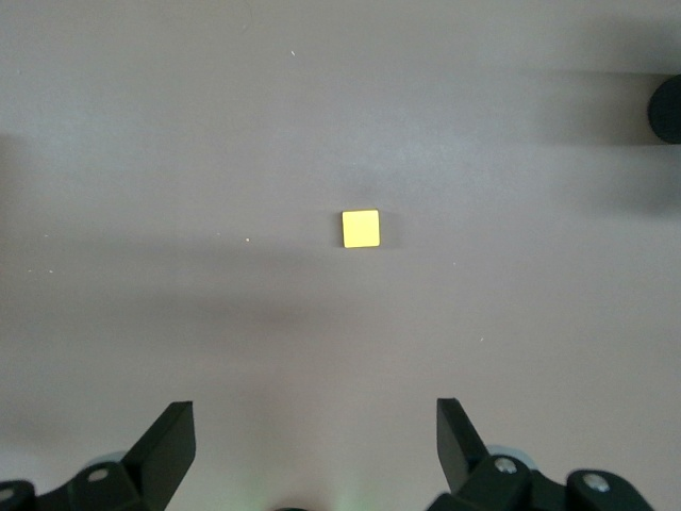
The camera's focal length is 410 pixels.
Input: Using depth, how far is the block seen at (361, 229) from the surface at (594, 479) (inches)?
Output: 19.1 inches
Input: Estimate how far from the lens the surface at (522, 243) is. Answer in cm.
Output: 61.3 centimetres
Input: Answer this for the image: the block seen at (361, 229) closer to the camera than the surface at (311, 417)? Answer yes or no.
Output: yes
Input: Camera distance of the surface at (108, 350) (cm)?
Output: 65.2 centimetres
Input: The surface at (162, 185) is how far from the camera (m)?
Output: 0.608 metres
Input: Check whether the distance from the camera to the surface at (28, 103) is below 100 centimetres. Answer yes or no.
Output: yes
